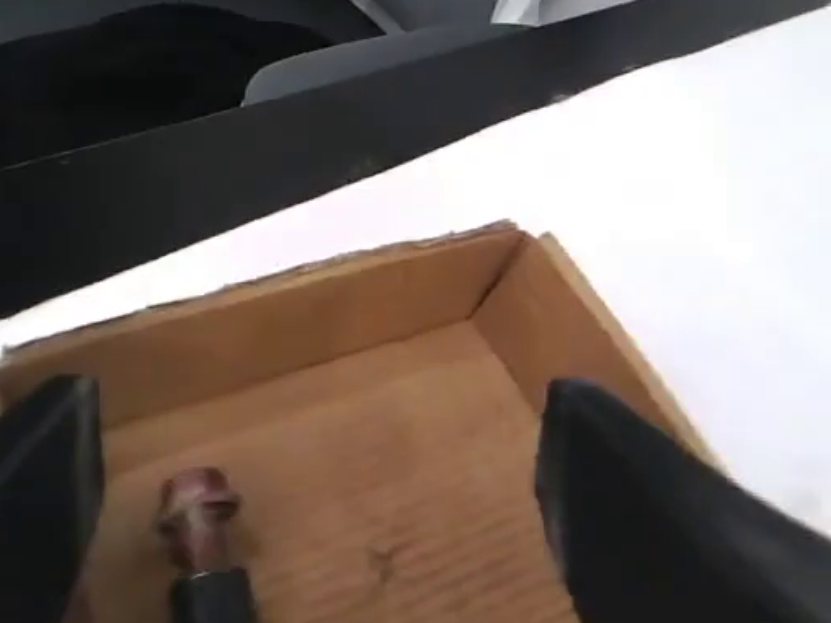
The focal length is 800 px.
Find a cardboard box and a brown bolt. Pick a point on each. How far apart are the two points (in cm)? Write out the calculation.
Cardboard box: at (361, 390), depth ≈ 23.0 cm
Brown bolt: at (198, 499), depth ≈ 19.0 cm
Difference in the image plane ≈ 4.4 cm
Depth difference = 23.0 − 19.0 = 4.0 cm
Straight-line distance = √(difference in the image plane² + depth difference²) = √(4.4² + 4.0²) = 5.9 cm
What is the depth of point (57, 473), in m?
0.102
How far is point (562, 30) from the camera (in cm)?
37.9
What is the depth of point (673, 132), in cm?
33.8
